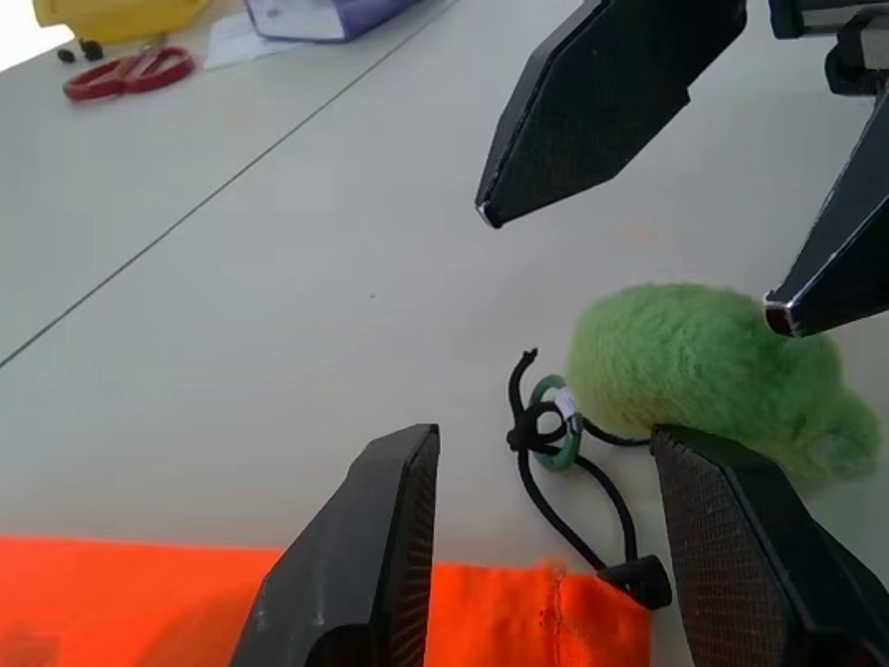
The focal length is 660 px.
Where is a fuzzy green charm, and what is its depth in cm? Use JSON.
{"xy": [664, 355], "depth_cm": 10.5}
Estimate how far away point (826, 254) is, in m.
0.08
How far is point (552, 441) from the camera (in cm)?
15.0
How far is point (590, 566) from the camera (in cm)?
12.9
